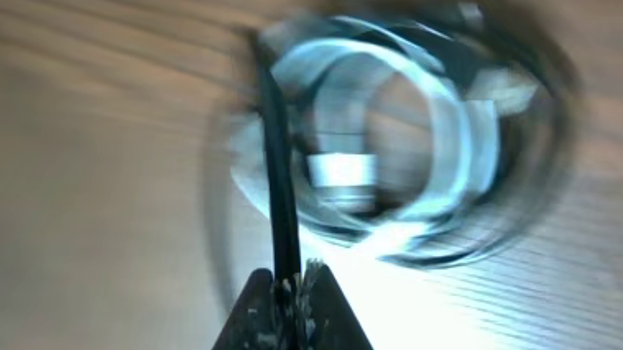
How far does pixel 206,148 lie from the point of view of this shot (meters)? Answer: Approximately 0.284 meters.
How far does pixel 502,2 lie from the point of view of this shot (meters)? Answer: Approximately 0.220 meters.
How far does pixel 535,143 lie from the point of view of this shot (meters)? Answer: Approximately 0.226 meters.
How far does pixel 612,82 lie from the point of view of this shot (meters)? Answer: Approximately 0.212 meters.
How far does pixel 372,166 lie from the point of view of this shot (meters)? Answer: Approximately 0.253 meters.
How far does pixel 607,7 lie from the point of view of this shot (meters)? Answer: Approximately 0.207 meters.
